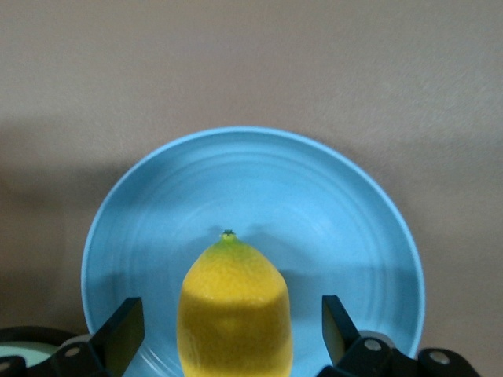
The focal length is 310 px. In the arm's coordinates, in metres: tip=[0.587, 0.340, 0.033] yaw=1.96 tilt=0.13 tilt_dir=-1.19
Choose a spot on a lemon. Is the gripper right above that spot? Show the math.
Lemon: at (233, 321)
Spot straight below the gripper: (233, 300)
Error right in the image: about 0.004 m
Error up in the image: about 0.002 m
Image right, in the arm's axes = (cos(yaw), sin(yaw)) = (cos(1.96), sin(1.96)) = (-0.379, 0.925)
Image up, in the arm's axes = (-sin(yaw), cos(yaw)) = (-0.925, -0.379)
Move = error right * image right + error up * image up = 0.004 * (-0.379, 0.925) + 0.002 * (-0.925, -0.379) = (-0.003, 0.003) m
Target = tip + move = (0.587, 0.340) + (-0.003, 0.003) = (0.584, 0.343) m
Length of the move = sqrt((-0.003)^2 + 0.003^2) = 0.004 m
Lined up (within 0.02 m)? 0.004 < 0.02, so yes
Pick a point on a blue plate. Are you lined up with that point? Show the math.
Blue plate: at (292, 196)
Spot straight below the gripper: (233, 300)
Error right in the image: about 0.031 m
Error up in the image: about 0.053 m
Image right, in the arm's axes = (cos(yaw), sin(yaw)) = (cos(1.96), sin(1.96)) = (-0.379, 0.925)
Image up, in the arm's axes = (-sin(yaw), cos(yaw)) = (-0.925, -0.379)
Move = error right * image right + error up * image up = 0.031 * (-0.379, 0.925) + 0.053 * (-0.925, -0.379) = (-0.061, 0.009) m
Target = tip + move = (0.587, 0.340) + (-0.061, 0.009) = (0.526, 0.349) m
Length of the move = sqrt((-0.061)^2 + 0.009^2) = 0.062 m
Lined up (within 0.02 m)? 0.062 >= 0.02, so no
